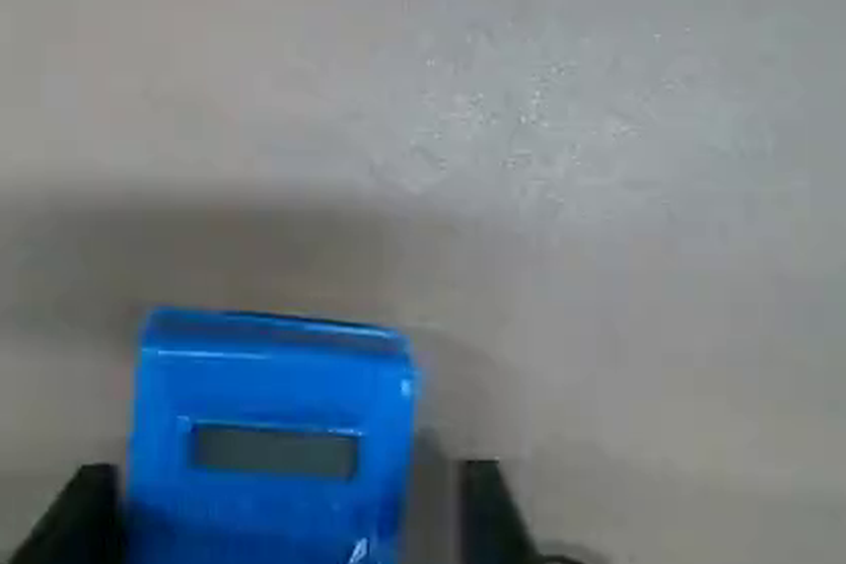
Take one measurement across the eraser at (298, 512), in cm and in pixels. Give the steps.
Actual size ≈ 4.8 cm
Endpoints: (127, 496), (397, 522)
Apparent size = √((397 - 127)² + (522 - 496)²) = 271 px
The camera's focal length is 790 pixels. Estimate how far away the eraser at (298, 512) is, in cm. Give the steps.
Distance = focal length × actual size / apparent size = 790 × 4.8 / 271 = 14.0 cm
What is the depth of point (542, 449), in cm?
17.4
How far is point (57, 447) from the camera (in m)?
0.18
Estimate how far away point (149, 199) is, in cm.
17.4
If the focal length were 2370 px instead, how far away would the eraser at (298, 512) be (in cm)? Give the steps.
Distance = focal length × actual size / apparent size = 2370 × 4.8 / 271 = 42.0 cm
